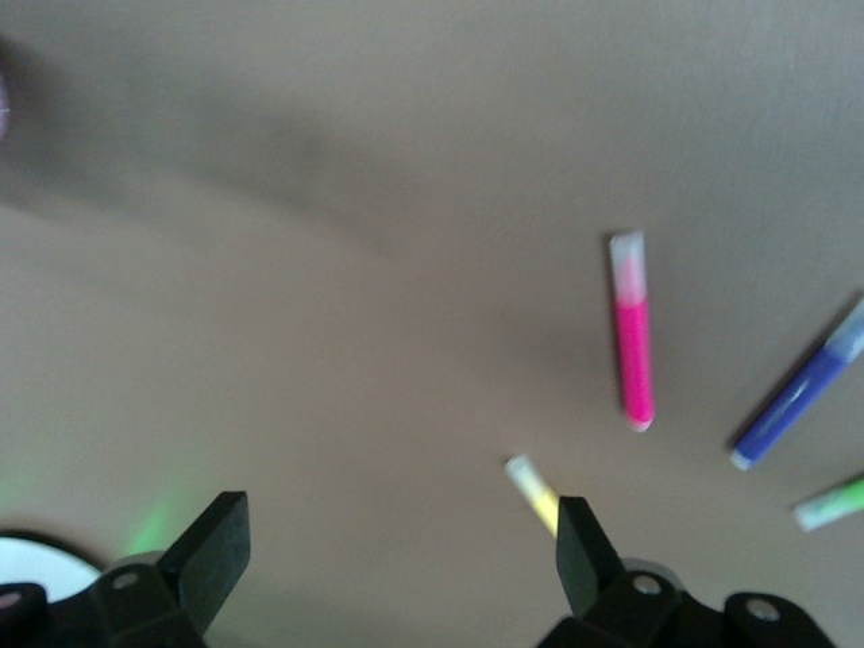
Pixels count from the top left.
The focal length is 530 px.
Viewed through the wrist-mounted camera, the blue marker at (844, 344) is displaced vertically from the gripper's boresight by 1.7 in up.
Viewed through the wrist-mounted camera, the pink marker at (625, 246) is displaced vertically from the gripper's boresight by 3.7 in up.
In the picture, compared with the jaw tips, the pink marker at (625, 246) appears higher.
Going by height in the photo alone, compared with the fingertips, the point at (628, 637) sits lower.
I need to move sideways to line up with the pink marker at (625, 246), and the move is 4.1 in to the right.
